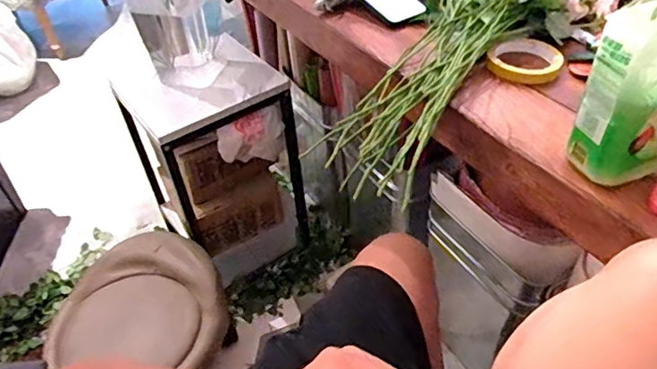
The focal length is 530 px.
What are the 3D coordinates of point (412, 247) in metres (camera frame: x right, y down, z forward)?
(0.137, 0.102, 0.861)

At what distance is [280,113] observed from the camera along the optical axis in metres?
1.153

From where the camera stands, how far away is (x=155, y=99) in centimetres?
114.7

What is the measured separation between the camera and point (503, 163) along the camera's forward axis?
2.038 feet

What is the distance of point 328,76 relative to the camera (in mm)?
1203

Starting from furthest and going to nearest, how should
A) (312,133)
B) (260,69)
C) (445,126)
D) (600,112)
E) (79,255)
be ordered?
(79,255) > (312,133) > (260,69) > (445,126) > (600,112)

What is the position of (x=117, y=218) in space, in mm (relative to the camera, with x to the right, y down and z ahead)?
(-652, 105, 1648)

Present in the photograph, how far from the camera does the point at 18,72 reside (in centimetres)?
223.0

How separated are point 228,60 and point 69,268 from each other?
827 millimetres

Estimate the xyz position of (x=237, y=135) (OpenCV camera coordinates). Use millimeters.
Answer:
(-192, -103, 1121)

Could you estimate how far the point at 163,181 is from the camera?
1373 millimetres

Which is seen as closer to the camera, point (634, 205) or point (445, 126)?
point (634, 205)

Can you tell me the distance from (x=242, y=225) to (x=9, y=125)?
4.943ft

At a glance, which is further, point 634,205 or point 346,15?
point 346,15

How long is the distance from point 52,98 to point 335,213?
1.565 meters

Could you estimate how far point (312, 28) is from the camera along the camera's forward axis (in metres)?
0.923

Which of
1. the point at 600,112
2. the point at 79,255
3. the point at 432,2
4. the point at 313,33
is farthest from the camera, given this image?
the point at 79,255

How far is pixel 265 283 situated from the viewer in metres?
1.411

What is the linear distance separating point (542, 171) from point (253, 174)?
78.8 cm

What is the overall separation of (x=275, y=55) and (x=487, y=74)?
2.622 ft

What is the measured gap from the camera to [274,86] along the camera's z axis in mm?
1143

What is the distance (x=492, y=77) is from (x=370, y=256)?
0.328m

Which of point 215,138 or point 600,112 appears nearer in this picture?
point 600,112
